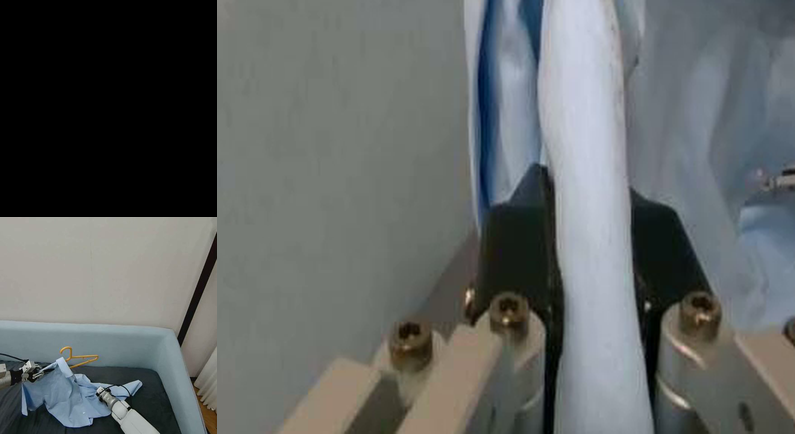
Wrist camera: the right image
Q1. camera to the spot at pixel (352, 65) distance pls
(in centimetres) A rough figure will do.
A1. Around 53 cm.

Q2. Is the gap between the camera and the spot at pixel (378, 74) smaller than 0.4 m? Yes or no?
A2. No

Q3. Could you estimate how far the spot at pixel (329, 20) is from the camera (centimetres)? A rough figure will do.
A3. It's 50 cm away.

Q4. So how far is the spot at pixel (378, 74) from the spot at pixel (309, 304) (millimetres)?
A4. I get 205 mm.

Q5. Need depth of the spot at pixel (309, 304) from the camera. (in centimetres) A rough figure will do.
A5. That's 55 cm.

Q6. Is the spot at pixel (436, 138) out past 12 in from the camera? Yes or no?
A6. Yes

